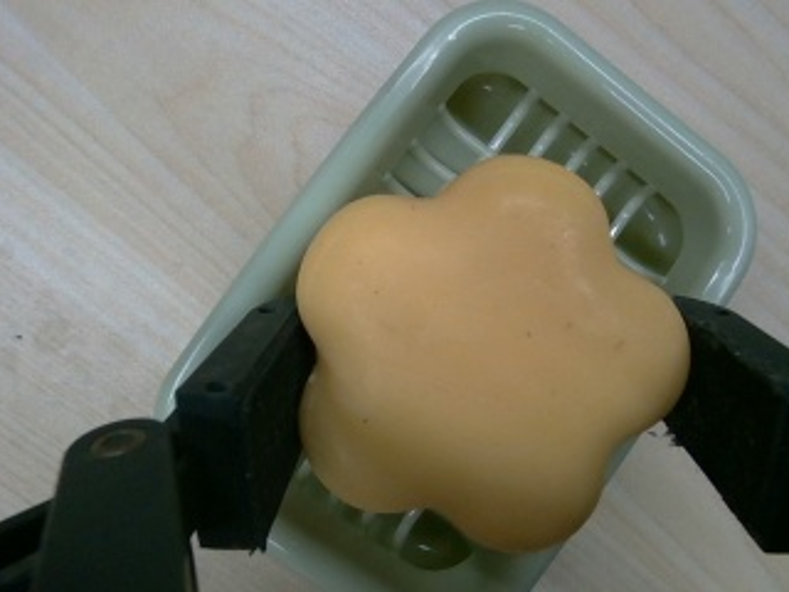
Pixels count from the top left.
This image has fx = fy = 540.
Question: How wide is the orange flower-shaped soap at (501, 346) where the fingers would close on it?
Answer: 2.2 in.

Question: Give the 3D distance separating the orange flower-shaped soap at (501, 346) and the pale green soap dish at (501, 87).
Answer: 2.9 in.

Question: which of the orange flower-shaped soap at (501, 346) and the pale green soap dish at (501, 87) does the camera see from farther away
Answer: The pale green soap dish.

